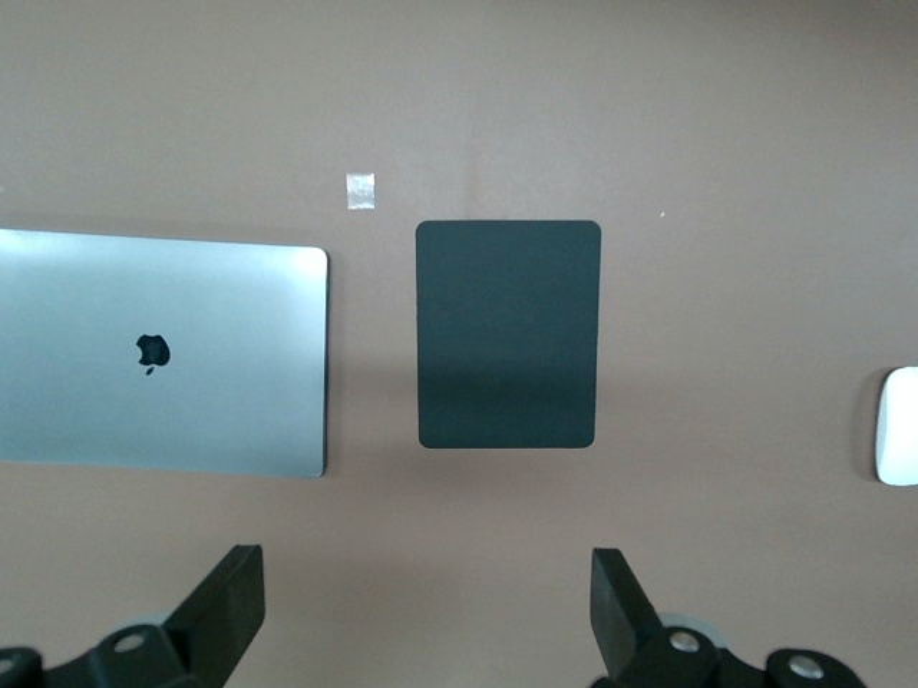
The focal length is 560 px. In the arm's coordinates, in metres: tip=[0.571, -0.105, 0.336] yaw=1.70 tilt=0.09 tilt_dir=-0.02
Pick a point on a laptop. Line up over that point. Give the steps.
Laptop: at (169, 354)
Where the gripper would land: (457, 350)
Offset right in the picture ≈ -0.258 m
Offset up in the picture ≈ 0.003 m
Picture right, in the arm's axes = (cos(yaw), sin(yaw)) = (cos(1.70), sin(1.70)) = (-0.129, 0.992)
Picture up, in the arm's axes = (-sin(yaw), cos(yaw)) = (-0.992, -0.129)
Move = offset right · picture right + offset up · picture up = -0.258 · (-0.129, 0.992) + 0.003 · (-0.992, -0.129) = (0.030, -0.256) m
New position = tip + move = (0.571, -0.105) + (0.030, -0.256) = (0.601, -0.361) m
Length of the move = √(0.030² + (-0.256)²) = 0.258 m
Lined up before moving (within 0.02 m)? 0.258 ≥ 0.02, so no
